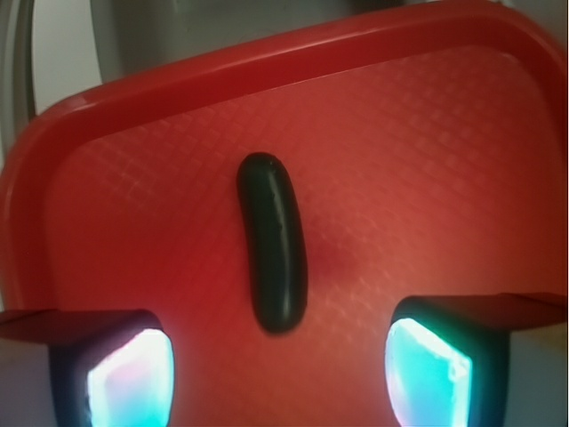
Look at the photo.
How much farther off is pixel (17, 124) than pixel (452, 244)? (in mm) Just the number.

21

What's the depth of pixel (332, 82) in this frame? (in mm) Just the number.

141

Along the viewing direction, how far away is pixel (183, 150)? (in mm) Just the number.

143

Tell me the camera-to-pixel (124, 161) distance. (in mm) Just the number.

144

